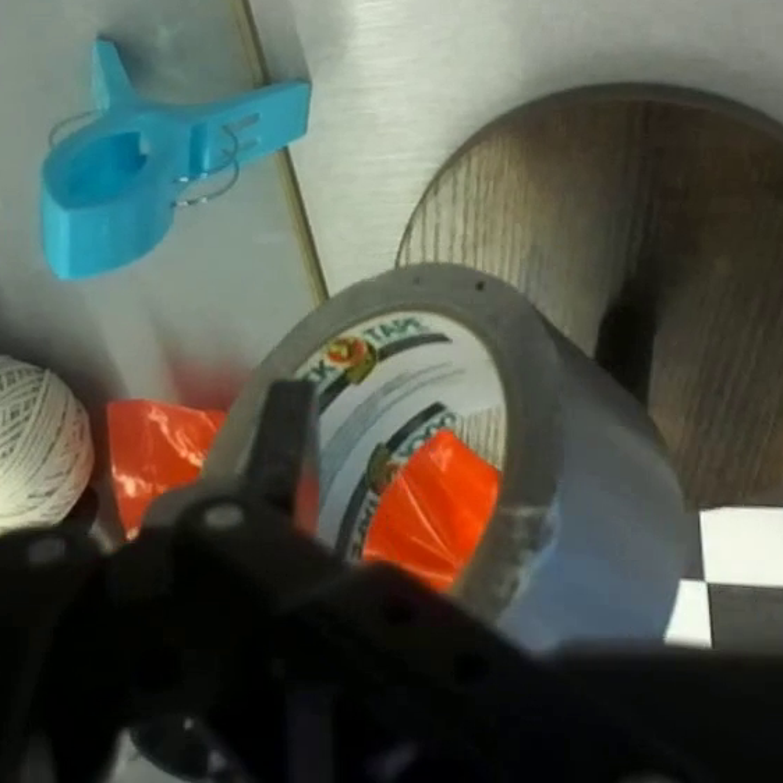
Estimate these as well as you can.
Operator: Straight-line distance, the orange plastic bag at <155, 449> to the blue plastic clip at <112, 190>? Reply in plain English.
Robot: Around 6.7 inches, point to point.
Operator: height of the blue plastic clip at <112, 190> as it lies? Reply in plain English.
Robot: I'd say 4.5 inches.
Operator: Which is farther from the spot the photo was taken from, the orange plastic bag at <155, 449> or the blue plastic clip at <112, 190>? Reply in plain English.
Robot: The orange plastic bag is the farther one.
